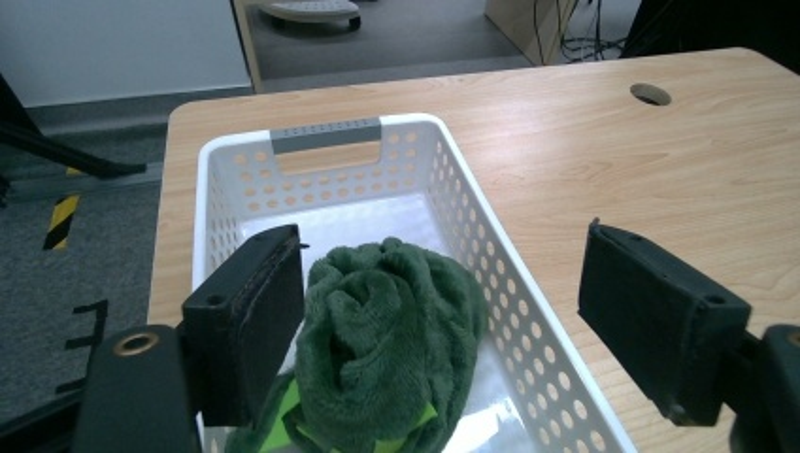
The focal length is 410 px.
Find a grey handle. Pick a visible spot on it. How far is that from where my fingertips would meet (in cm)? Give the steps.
Where the fingertips would meet: at (435, 253), depth ~ 11.4 cm
Grey handle: at (306, 136), depth ~ 29.1 cm
Ahead = object depth - fingertip depth = 29.1 - 11.4 = 17.7 cm
Right of the fingertips ~ -7.6 cm
Down from the fingertips ~ -7.1 cm
Straight-line distance = sqrt(ahead**2 + right**2 + down**2) = sqrt(17.7**2 + (-7.6)**2 + (-7.1)**2) = 20.5 cm
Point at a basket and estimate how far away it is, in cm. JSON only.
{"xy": [399, 191], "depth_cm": 35.0}
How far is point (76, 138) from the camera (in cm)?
123.1
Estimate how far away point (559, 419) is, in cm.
21.0
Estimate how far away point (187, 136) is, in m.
0.393
